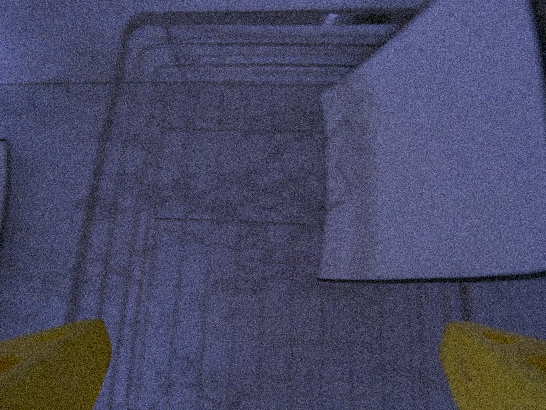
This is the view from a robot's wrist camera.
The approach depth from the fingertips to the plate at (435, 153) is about seventeen centimetres.
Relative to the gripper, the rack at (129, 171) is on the left.
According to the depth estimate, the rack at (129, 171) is forty-one centimetres from the camera.
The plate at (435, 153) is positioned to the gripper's right.
